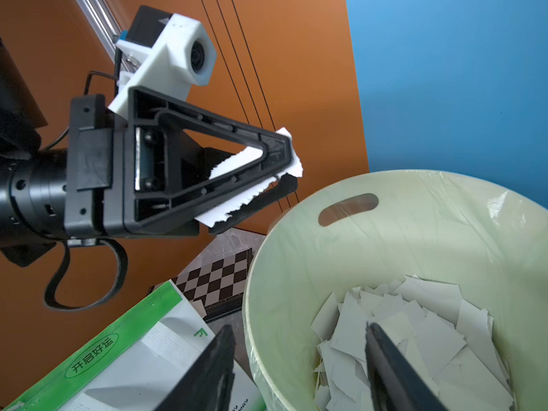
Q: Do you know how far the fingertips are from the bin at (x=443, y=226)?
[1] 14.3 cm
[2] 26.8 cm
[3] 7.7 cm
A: 2
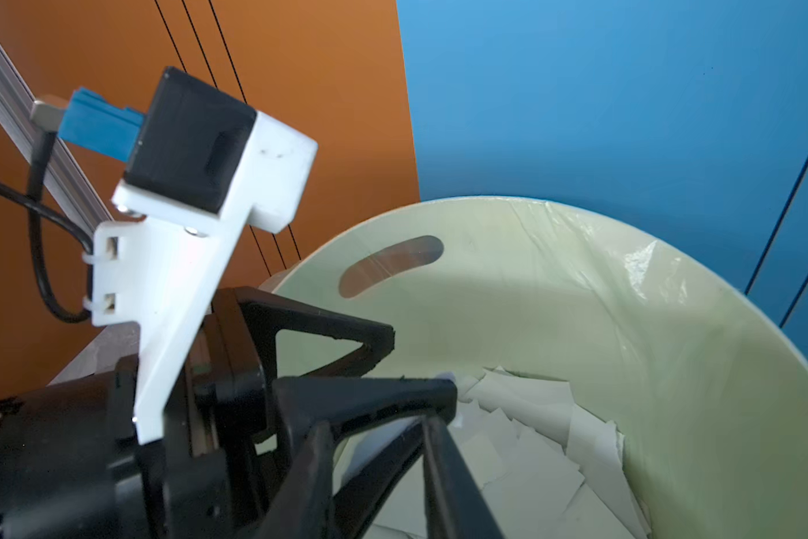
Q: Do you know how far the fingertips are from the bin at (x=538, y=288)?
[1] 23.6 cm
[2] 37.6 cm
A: 1
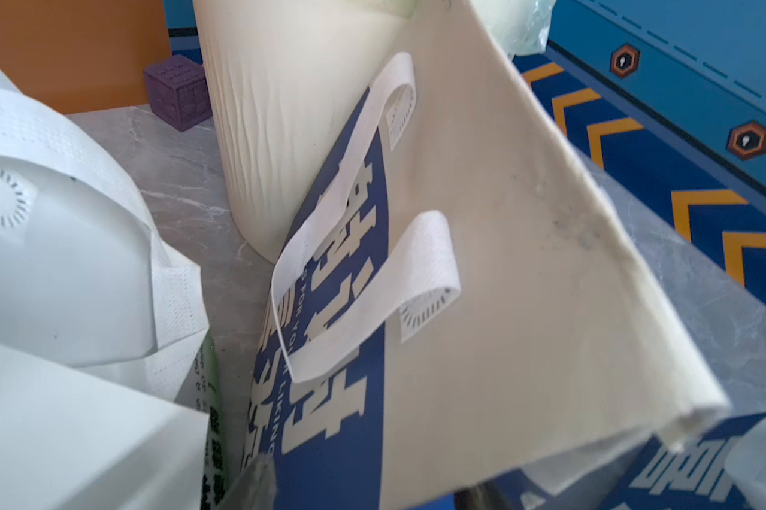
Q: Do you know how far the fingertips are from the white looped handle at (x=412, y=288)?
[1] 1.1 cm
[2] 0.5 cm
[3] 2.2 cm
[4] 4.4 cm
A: 4
